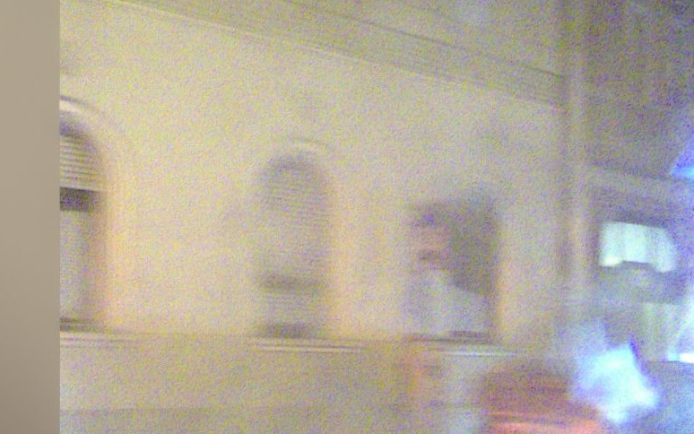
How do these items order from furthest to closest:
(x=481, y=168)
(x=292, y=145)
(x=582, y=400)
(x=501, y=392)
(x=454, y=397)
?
(x=481, y=168) → (x=454, y=397) → (x=292, y=145) → (x=501, y=392) → (x=582, y=400)

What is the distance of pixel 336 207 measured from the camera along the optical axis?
10.4m

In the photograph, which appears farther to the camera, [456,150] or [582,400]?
[456,150]

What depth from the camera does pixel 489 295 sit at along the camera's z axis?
40.4ft

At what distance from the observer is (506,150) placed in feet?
40.6

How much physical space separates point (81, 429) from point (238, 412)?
5.96ft

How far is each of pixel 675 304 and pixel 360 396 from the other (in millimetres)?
6806

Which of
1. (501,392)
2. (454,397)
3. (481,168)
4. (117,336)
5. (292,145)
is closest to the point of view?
(501,392)

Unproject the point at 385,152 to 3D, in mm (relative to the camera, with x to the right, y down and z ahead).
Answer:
(406, -702, 10814)

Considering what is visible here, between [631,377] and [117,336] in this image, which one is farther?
[117,336]

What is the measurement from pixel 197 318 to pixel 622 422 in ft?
13.4

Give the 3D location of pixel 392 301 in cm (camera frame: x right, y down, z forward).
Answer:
(51, 96, 1066)

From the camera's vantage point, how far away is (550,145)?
42.4ft

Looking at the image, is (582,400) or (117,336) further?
(117,336)

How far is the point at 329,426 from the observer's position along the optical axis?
975 cm

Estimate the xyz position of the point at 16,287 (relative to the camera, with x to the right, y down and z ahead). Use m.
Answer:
(-3.10, 0.60, 7.97)

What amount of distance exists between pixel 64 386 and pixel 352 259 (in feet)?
12.7

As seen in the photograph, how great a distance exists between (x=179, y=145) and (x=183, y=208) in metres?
0.61

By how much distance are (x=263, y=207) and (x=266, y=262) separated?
58 centimetres

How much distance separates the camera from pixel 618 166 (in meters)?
13.6

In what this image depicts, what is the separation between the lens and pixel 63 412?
25.0ft

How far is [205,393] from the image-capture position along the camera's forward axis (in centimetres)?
876

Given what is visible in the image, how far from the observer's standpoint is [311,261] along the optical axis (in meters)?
10.3
